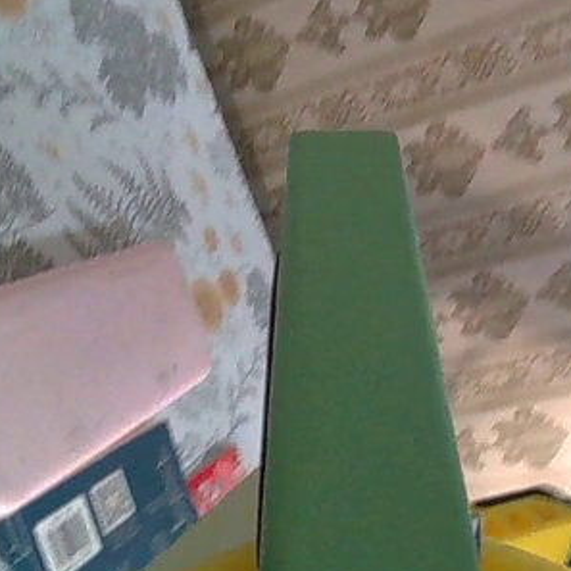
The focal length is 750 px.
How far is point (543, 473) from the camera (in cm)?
73.8
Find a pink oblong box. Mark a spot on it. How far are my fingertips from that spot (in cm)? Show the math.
Where the fingertips would meet: at (372, 565), depth ≈ 9.4 cm
Pink oblong box: at (12, 385), depth ≈ 31.6 cm
Forward = object depth - fingertip depth = 31.6 - 9.4 = 22.2 cm
Right of the fingertips ≈ -14.8 cm
Down from the fingertips ≈ 0.5 cm
Straight-line distance = sqrt(forward^2 + right^2 + down^2) = sqrt(22.2^2 + (-14.8)^2 + 0.5^2) = 26.7 cm
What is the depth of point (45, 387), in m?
0.333
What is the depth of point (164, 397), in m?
0.415
